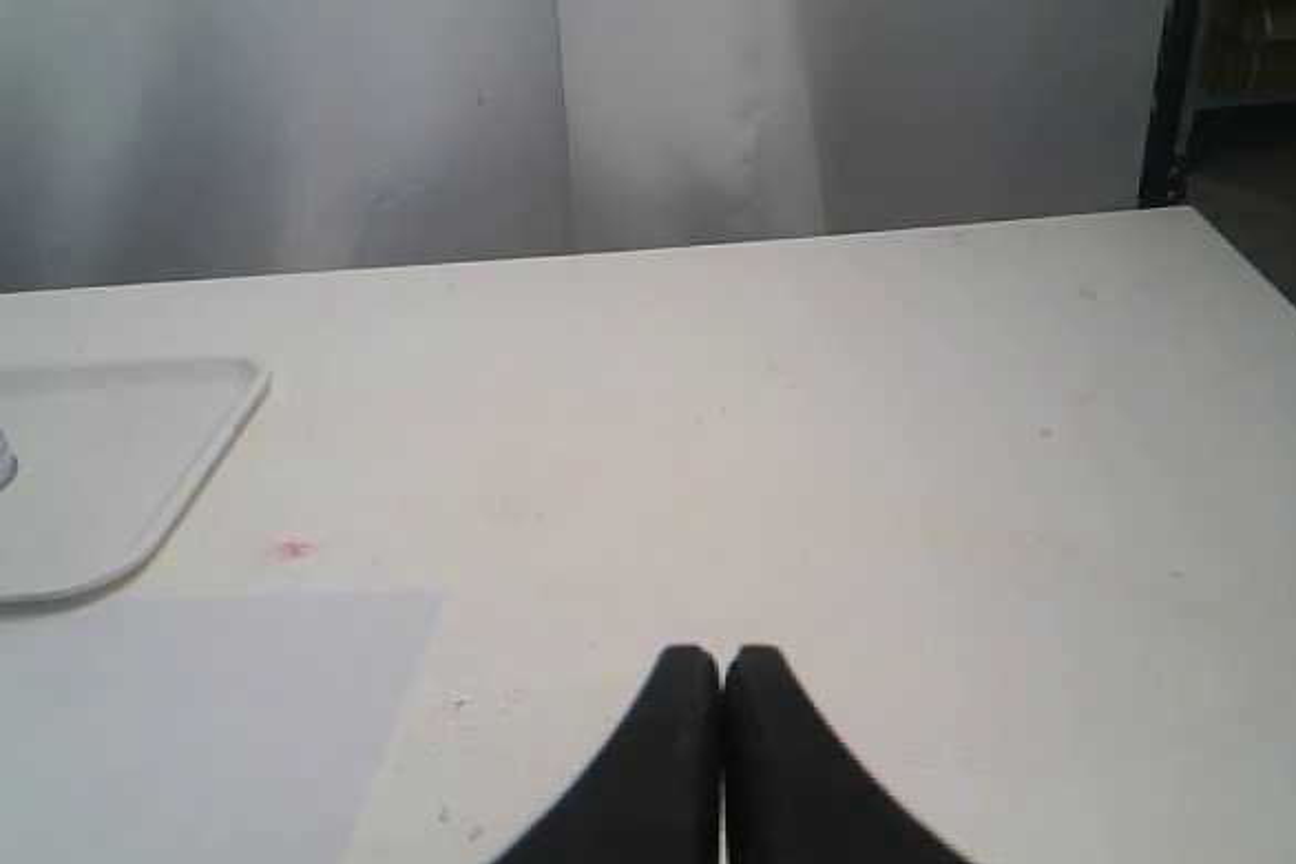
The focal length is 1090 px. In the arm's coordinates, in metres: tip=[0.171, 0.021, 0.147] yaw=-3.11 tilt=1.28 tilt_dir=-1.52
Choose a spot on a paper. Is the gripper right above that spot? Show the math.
Paper: at (155, 818)
Spot straight below the gripper: below the image
Error right in the image ≈ -0.176 m
Error up in the image ≈ 0.129 m
Image right, in the arm's axes = (cos(yaw), sin(yaw)) = (cos(-3.11), sin(-3.11)) = (-1.000, -0.032)
Image up, in the arm's axes = (-sin(yaw), cos(yaw)) = (0.032, -1.000)
Move = error right × image right + error up × image up = -0.176 × (-1.000, -0.032) + 0.129 × (0.032, -1.000) = (0.180, -0.123) m
New position = tip + move = (0.171, 0.021) + (0.180, -0.123) = (0.351, -0.102) m
Distance to move = √(0.180² + (-0.123)²) = 0.218 m
Lined up (within 0.02 m)? 0.218 ≥ 0.02, so no
